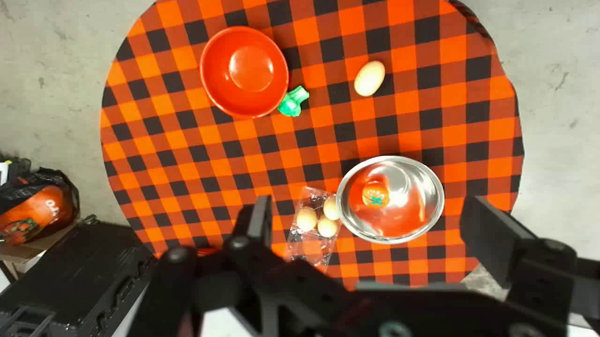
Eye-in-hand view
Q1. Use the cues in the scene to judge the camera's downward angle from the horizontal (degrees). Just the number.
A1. 61

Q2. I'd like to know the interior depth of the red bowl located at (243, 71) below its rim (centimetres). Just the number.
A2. 5

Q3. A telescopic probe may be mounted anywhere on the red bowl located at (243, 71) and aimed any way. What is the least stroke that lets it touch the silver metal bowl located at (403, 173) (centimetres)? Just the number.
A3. 19

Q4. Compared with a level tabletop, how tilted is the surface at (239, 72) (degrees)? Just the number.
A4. 3

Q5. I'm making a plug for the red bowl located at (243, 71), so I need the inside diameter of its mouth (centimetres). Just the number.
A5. 15

